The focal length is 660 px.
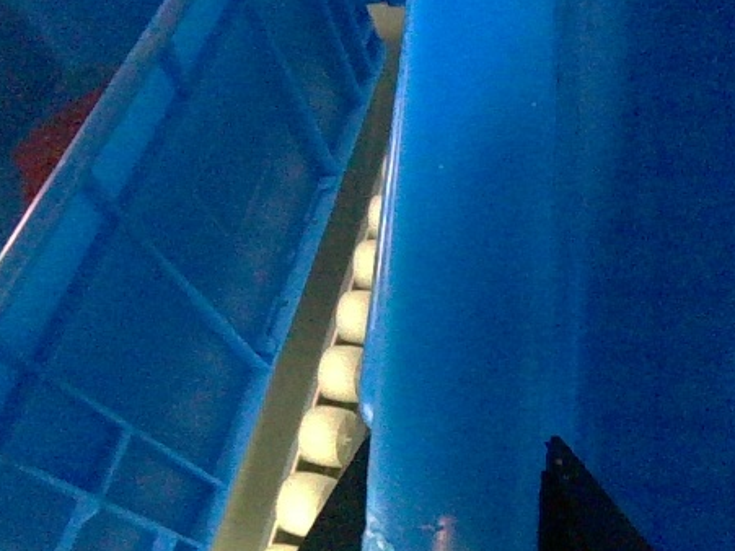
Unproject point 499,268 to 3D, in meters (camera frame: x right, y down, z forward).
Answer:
(0.014, -0.001, 0.070)

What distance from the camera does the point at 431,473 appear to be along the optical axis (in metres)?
0.067

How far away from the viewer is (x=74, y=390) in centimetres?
22.6

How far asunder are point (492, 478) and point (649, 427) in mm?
161

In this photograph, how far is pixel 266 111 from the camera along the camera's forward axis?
34.0 centimetres

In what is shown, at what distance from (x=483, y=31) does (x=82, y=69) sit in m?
0.587

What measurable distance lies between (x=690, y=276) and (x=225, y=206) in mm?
203

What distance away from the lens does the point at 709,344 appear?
207mm

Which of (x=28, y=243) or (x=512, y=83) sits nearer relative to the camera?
(x=512, y=83)

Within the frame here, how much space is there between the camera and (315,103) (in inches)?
14.89

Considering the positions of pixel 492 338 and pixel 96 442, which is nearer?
pixel 492 338

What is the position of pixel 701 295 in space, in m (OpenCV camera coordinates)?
(0.110, 0.007, 0.212)

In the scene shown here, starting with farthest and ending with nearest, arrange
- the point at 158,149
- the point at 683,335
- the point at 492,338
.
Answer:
the point at 158,149
the point at 683,335
the point at 492,338

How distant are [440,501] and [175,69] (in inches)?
9.39

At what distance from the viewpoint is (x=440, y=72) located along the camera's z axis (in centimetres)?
7.6

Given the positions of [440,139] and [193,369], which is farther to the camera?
[193,369]

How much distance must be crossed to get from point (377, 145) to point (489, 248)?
378 mm

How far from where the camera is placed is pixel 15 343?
208 millimetres

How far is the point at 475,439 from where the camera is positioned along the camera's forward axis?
6.8 centimetres

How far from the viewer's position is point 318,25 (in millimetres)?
372

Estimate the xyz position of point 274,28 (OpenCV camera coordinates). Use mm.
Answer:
(-45, -121, 332)

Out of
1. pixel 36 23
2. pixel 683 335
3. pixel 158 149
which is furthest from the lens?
pixel 36 23

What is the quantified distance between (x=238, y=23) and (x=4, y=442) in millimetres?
198
